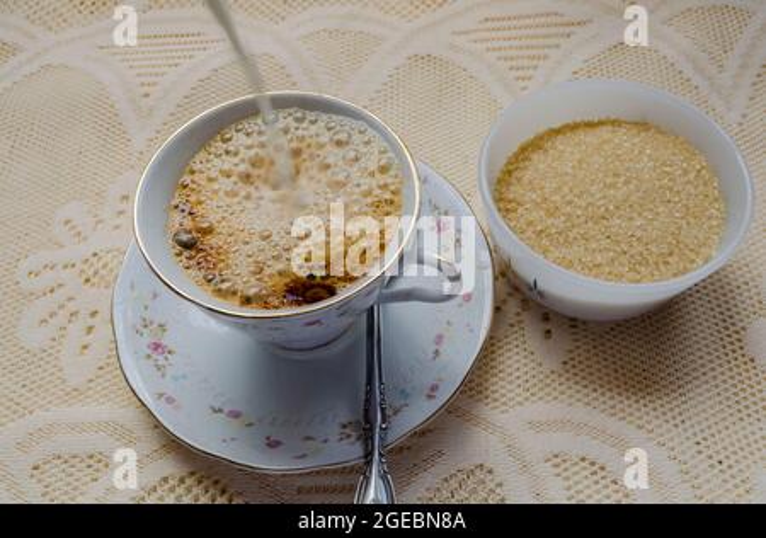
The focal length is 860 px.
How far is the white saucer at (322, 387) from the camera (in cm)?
29.1
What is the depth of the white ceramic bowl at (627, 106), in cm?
32.0
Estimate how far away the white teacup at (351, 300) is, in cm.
27.6
